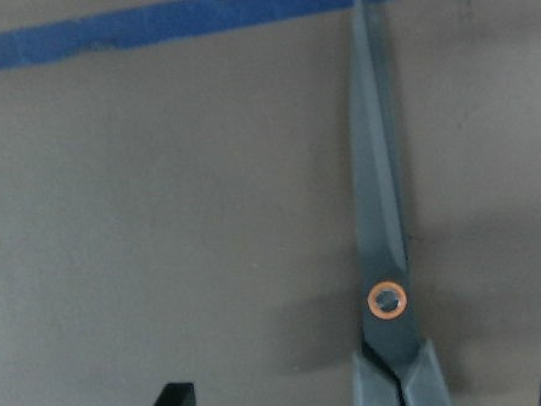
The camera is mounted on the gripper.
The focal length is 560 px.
<question>Give the depth of the spot at (x=127, y=148) relative to the camera.</question>
<answer>around 0.169 m</answer>
<question>depth of the spot at (x=250, y=274)</question>
<answer>around 0.168 m</answer>
<question>For this image, determine the depth of the spot at (x=218, y=166).</question>
<answer>around 0.166 m</answer>
